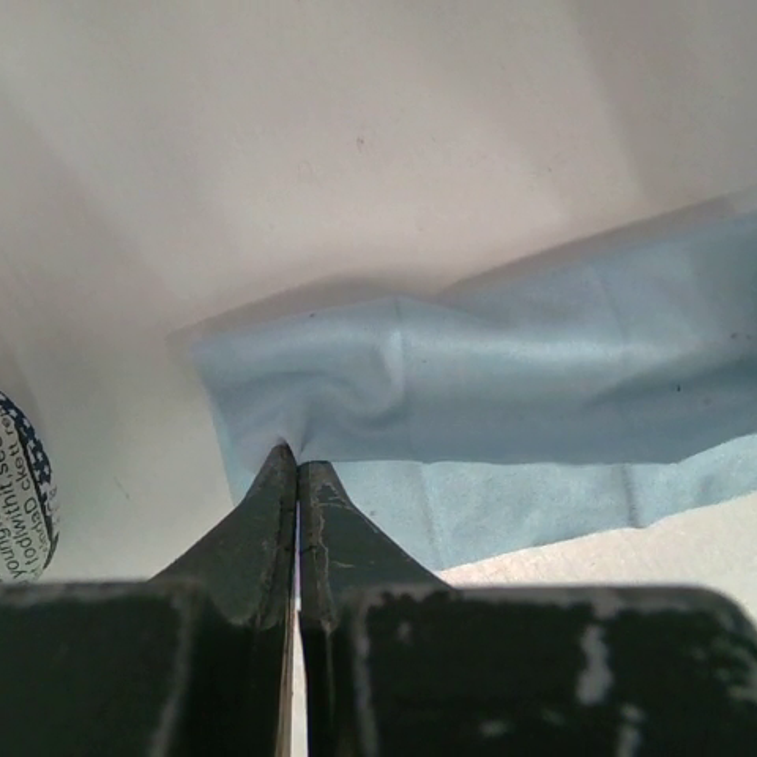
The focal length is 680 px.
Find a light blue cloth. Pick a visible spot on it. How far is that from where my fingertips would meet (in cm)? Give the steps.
Where the fingertips would meet: at (298, 463), depth ≈ 14.9 cm
Light blue cloth: at (532, 410), depth ≈ 16.5 cm
Forward = object depth − fingertip depth = 16.5 − 14.9 = 1.6 cm
Right of the fingertips ≈ 5.7 cm
Down from the fingertips ≈ -1.1 cm
Distance = √(forward² + right² + down²) = √(1.6² + 5.7² + (-1.1)²) = 6.0 cm
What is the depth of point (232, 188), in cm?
16.0
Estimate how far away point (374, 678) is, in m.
0.03
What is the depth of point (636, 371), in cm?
16.1
